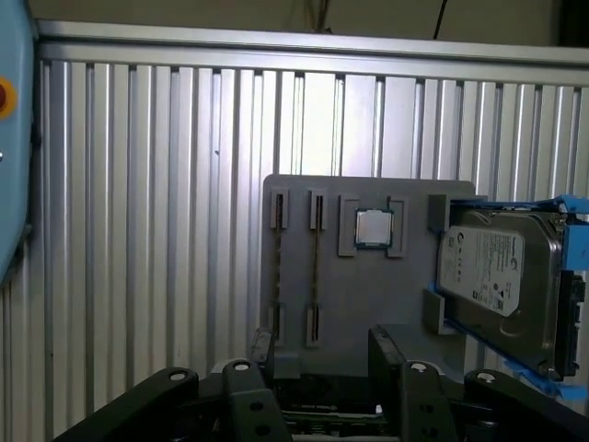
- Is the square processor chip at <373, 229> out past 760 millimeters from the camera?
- No
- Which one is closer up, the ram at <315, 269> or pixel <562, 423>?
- Closer: pixel <562, 423>
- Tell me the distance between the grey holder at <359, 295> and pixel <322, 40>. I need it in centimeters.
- That's roughly 24.8 centimeters.
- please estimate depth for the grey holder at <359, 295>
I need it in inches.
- I'd estimate 14.0 inches.
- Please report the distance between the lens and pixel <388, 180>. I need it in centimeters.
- I'd say 35.0 centimeters.
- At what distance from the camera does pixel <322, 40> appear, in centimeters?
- About 34.5 centimeters.
